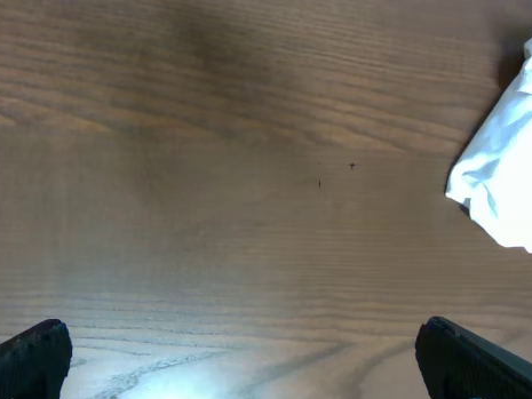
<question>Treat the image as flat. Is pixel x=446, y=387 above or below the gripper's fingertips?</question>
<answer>Below.</answer>
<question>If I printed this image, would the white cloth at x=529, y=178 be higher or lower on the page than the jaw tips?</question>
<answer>Higher.</answer>
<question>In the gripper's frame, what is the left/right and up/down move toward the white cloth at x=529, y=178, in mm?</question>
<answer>286 mm right, then 66 mm down.</answer>
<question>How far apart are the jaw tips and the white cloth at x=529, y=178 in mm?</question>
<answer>Approx. 402 mm.</answer>
